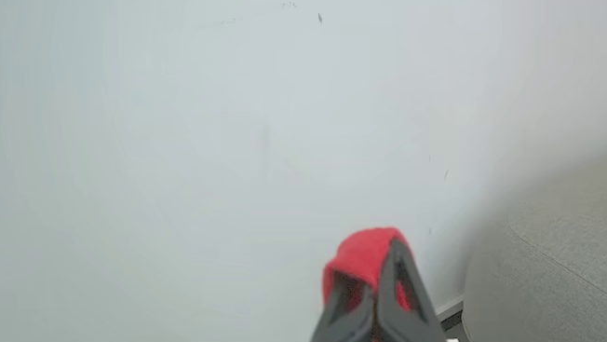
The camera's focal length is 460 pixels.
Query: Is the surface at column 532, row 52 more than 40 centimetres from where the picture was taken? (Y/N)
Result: Y
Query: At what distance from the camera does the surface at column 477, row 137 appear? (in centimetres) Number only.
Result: 65.4
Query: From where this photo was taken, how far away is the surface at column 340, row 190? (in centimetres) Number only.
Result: 57.6
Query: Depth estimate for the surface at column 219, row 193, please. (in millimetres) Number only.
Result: 502
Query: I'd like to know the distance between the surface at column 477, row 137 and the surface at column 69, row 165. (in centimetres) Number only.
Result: 51.2
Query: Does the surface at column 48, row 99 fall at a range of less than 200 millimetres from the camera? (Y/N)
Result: N
